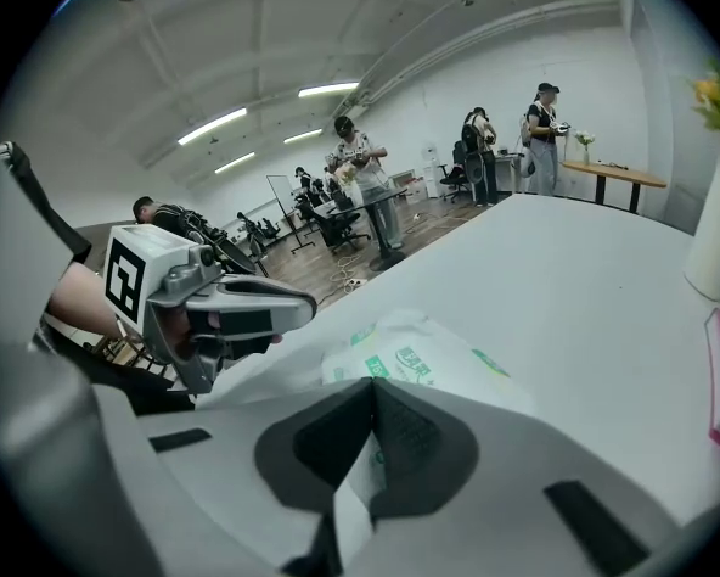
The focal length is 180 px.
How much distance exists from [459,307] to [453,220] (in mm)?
2780

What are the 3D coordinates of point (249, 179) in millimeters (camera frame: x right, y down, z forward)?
(-3416, -3313, 4745)

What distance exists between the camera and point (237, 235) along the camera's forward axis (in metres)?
5.066

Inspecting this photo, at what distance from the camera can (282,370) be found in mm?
228

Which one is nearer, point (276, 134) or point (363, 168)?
point (363, 168)

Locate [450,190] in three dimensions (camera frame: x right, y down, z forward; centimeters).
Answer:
(197.5, -218.2, 349.1)

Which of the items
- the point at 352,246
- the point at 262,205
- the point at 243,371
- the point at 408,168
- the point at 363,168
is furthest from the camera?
the point at 262,205

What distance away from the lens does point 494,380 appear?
0.302ft

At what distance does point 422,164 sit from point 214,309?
16.531ft

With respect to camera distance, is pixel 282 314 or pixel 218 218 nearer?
pixel 282 314

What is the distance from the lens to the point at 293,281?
8.791 feet

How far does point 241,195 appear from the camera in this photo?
4.813m

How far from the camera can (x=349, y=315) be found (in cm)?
27.3

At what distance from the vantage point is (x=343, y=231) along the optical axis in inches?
115.94

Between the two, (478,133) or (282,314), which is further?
(478,133)

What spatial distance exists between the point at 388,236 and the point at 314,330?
221.8 cm

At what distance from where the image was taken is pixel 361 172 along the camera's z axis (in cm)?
181.7

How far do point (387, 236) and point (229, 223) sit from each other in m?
5.273

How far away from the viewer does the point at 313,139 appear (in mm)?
4959

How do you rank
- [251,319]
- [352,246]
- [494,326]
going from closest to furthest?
[251,319]
[494,326]
[352,246]

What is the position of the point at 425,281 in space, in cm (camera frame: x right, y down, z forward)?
(10.2, -1.1, 27.6)

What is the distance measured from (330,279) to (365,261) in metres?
0.507

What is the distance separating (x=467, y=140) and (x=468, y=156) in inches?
9.86
